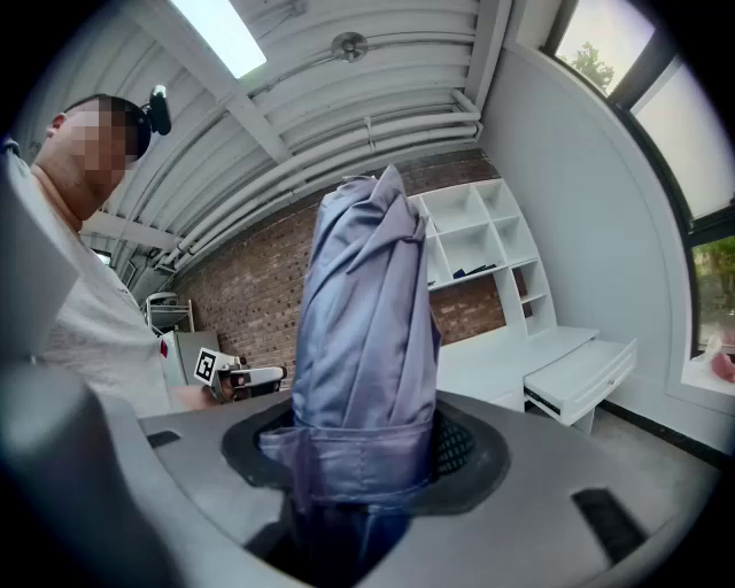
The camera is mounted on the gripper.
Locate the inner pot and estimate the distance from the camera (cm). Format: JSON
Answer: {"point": null, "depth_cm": null}
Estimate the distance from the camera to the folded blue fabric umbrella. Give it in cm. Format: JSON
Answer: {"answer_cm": 8}
